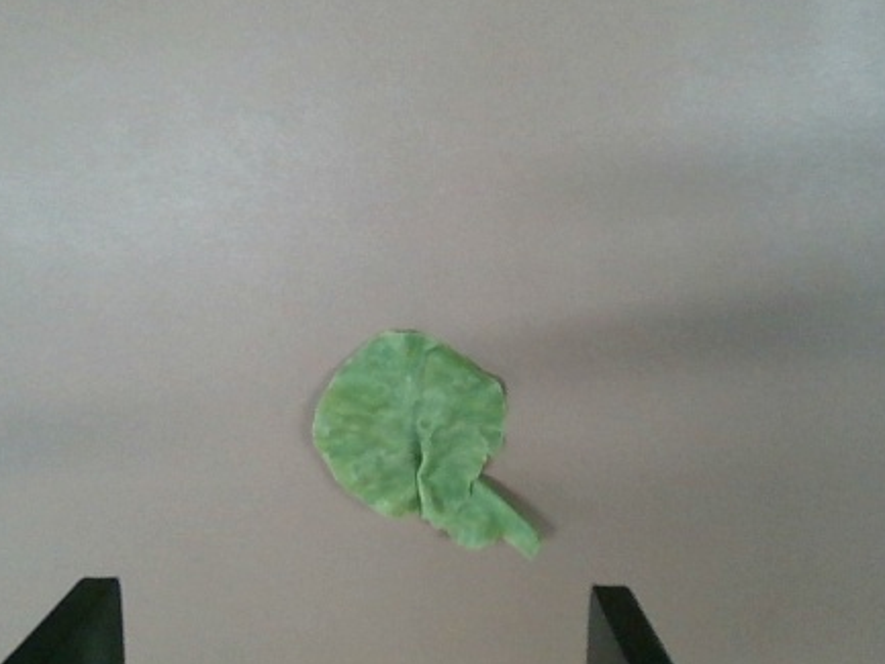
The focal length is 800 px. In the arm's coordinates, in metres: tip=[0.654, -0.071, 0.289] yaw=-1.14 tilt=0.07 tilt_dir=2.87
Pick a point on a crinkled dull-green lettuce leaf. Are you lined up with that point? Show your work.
Crinkled dull-green lettuce leaf: pixel (411, 413)
Going straight down, the gripper lands at: (413, 362)
Gap right in the picture: about 0.000 m
Gap up in the picture: about -0.030 m
Picture right, in the arm's axes = (cos(yaw), sin(yaw)) = (cos(-1.14), sin(-1.14)) = (0.418, -0.909)
Picture up, in the arm's axes = (-sin(yaw), cos(yaw)) = (0.909, 0.418)
Move = gap right * picture right + gap up * picture up = 0.000 * (0.418, -0.909) + (-0.030) * (0.909, 0.418) = (-0.027, -0.013) m
Goal = tip + move = (0.654, -0.071) + (-0.027, -0.013) = (0.627, -0.084) m
Length of the move = sqrt((-0.027)^2 + (-0.013)^2) = 0.030 m
Lined up (within 0.02 m)? 0.030 >= 0.02, so no
